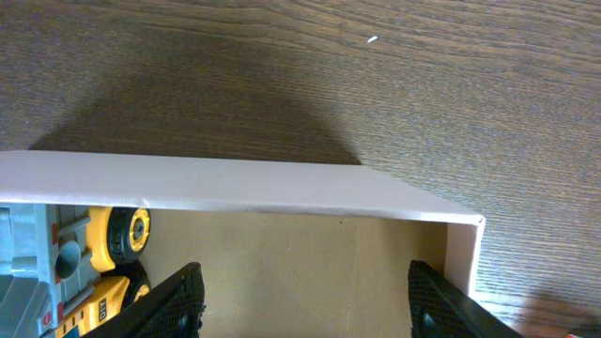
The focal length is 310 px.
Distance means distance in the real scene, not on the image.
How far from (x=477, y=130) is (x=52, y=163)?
215 millimetres

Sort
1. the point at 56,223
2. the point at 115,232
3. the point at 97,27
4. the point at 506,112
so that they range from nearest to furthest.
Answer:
the point at 56,223 < the point at 115,232 < the point at 97,27 < the point at 506,112

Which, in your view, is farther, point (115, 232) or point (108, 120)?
point (108, 120)

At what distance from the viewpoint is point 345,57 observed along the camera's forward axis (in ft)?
0.553

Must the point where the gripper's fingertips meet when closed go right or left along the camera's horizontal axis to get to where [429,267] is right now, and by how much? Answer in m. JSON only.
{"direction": "right", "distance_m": 0.038}

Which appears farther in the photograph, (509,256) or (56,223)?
(509,256)

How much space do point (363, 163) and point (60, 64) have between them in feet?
0.563

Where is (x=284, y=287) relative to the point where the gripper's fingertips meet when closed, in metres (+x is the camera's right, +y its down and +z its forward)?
(-0.008, 0.037, 0.087)

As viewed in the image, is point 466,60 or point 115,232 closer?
point 115,232

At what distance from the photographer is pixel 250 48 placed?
164mm

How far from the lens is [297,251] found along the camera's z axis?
0.587 feet

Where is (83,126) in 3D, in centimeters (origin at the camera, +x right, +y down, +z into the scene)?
(-11.5, -2.2, 16.2)

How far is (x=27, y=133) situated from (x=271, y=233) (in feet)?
0.464

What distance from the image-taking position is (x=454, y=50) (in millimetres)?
173

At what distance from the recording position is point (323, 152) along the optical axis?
0.174 meters

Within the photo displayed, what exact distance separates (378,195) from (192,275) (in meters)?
0.060

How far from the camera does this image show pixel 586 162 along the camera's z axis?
0.617 feet

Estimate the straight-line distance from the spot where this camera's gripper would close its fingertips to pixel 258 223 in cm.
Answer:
8.3

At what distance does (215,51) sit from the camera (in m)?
0.163

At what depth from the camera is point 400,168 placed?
179 millimetres

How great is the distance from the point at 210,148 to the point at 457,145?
0.144 metres

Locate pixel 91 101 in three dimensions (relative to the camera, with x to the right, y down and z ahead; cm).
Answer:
(-11.0, -3.5, 16.1)

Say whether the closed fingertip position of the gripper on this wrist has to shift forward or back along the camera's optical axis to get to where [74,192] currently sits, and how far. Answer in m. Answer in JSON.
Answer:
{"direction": "back", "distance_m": 0.017}

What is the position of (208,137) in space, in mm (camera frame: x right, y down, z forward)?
(-50, -17, 168)

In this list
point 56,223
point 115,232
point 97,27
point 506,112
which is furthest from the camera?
point 506,112

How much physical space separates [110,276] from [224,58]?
0.400 ft

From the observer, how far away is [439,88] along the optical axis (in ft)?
0.574
